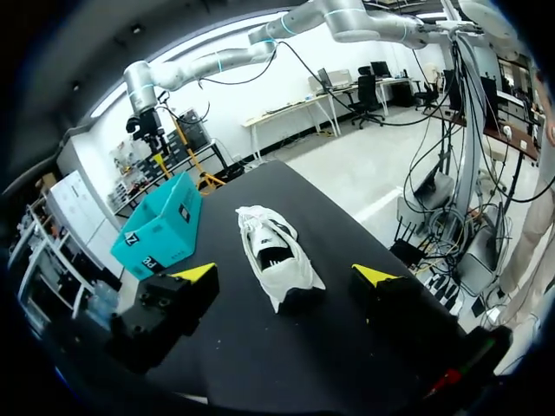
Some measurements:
### Determine the distance from the point at (x=323, y=330) to the point at (x=316, y=308). (in meters) Return JSON.
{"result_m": 0.04}

### Determine the distance from the point at (x=362, y=164) to the point at (x=146, y=176). (in meters) Return JSON.
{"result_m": 3.22}

### Determine the distance from the point at (x=238, y=164) to the point at (x=193, y=89). (in meters) Return JSON.
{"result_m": 1.64}

